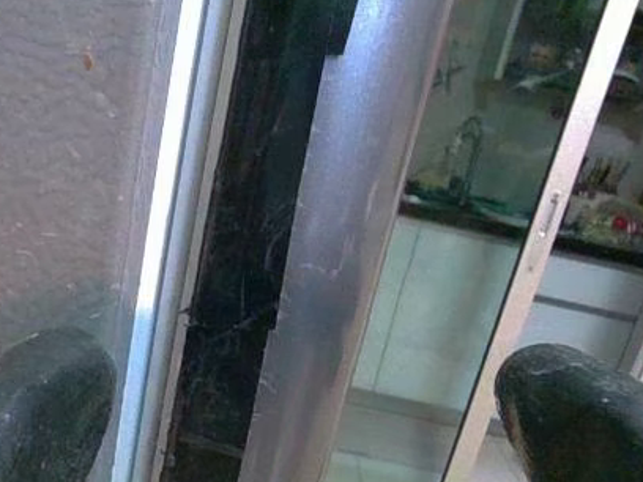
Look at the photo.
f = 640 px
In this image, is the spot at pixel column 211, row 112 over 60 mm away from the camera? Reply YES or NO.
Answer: YES
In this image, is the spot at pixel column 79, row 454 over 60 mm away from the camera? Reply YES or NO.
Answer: YES
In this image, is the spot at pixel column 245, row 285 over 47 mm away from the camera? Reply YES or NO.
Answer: YES
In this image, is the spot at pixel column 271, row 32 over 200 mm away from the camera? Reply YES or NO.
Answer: NO
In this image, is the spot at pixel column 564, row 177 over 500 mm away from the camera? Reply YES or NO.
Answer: YES
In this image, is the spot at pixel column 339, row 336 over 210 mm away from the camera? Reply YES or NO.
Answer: NO
